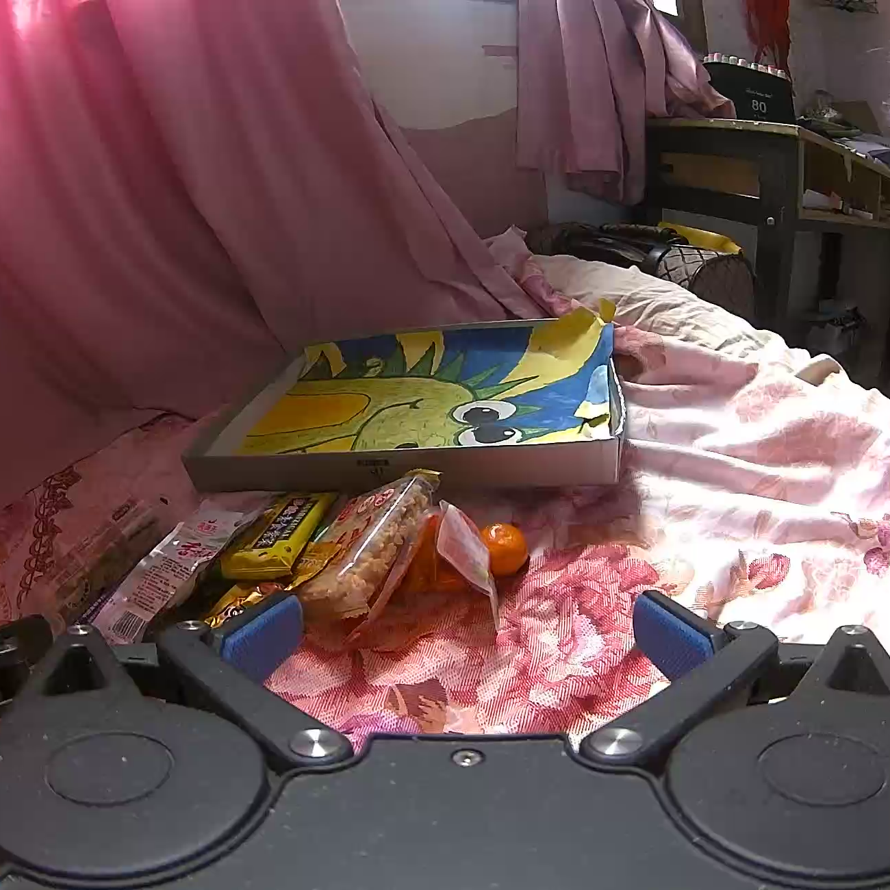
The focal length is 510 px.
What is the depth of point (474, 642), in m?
0.268
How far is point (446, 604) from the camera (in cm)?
29.5
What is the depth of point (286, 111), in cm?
50.7
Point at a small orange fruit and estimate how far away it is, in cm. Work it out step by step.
Pixel: (506, 548)
Edge pixels: (498, 523), (514, 574)
Span in the image = sqrt((514 - 498)^2 + (574 - 523)^2) = 53 px
True span: about 3.3 cm
Depth = focal length * true span / span in the image = 510 * 3.3 / 53 = 31.8 cm
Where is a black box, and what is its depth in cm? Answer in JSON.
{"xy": [753, 93], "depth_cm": 63.3}
